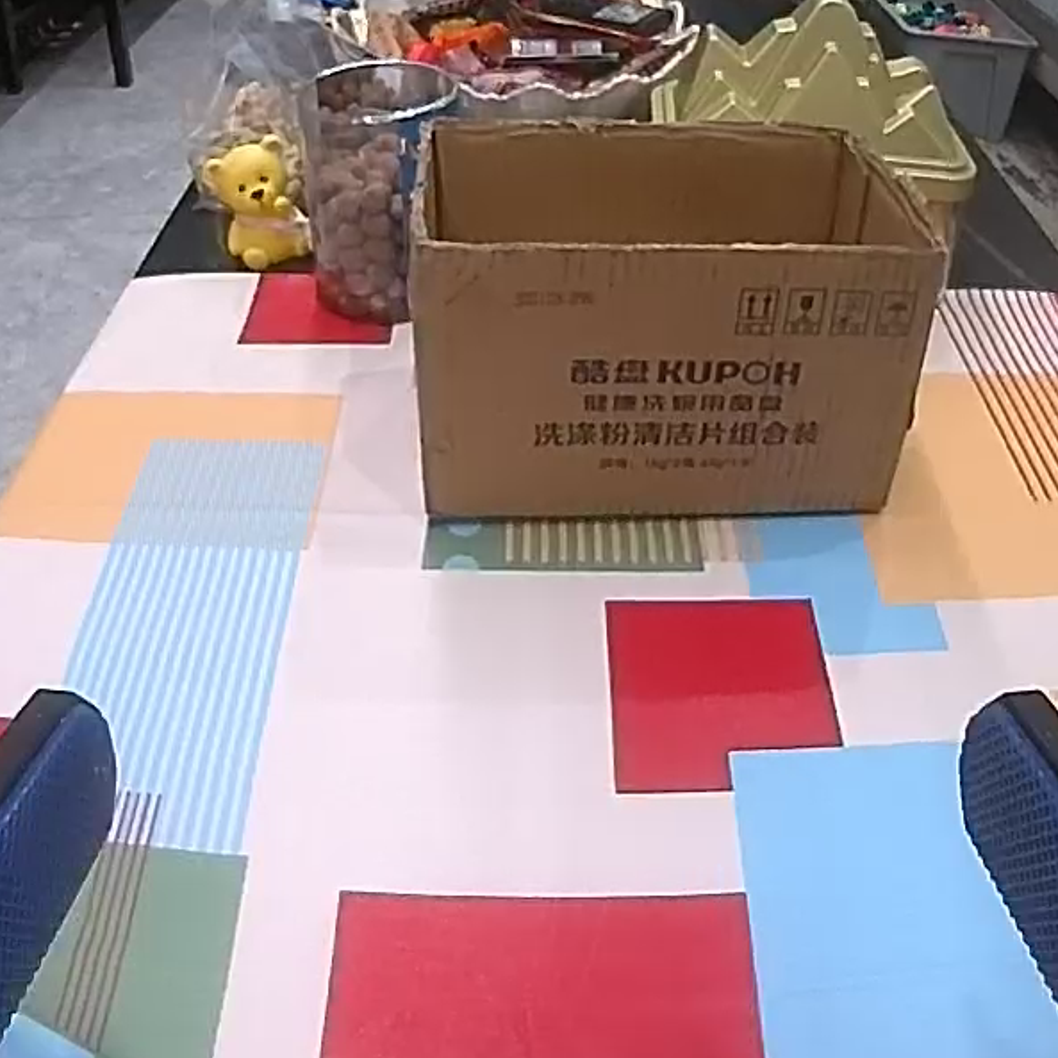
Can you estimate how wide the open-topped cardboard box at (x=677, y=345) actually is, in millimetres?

228

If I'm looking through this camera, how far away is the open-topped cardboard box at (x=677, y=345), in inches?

18.5

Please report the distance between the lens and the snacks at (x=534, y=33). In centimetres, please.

75.0

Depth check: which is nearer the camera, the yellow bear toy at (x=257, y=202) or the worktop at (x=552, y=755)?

worktop

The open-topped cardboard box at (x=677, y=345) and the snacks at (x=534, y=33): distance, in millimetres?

371

